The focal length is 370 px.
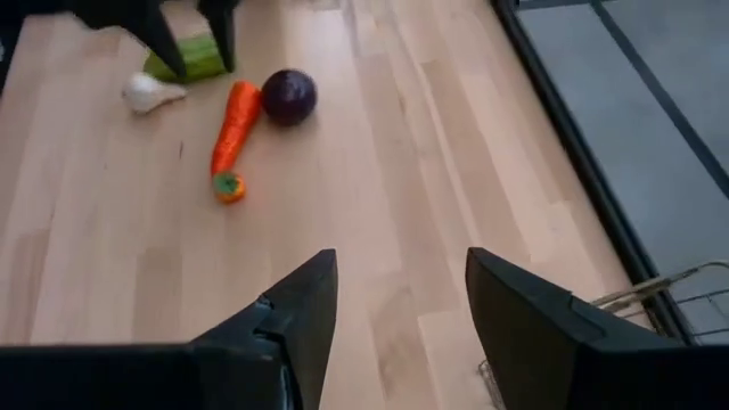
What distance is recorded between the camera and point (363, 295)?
1.273 ft

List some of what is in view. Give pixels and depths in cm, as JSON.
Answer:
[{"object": "round purple eggplant", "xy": [289, 96], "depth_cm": 44.3}]

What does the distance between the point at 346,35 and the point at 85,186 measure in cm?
40.4

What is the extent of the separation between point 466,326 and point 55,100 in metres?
0.59

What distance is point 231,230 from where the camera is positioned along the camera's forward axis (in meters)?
0.41

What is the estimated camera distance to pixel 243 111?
0.45 m

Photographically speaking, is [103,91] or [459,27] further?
[459,27]

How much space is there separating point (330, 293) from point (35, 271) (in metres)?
0.45

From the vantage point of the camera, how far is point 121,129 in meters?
0.47

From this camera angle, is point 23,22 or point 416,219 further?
point 23,22

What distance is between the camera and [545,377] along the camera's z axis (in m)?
0.07

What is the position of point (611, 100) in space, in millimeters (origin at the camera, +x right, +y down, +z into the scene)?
(1126, -475, 1654)

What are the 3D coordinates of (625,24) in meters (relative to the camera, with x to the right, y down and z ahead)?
(1.389, -0.954, 1.923)

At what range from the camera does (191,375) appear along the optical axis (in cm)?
3.5

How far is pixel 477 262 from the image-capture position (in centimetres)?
9.5

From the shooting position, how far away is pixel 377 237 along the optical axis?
0.42 m

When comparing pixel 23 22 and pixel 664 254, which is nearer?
pixel 23 22

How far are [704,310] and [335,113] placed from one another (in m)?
0.49
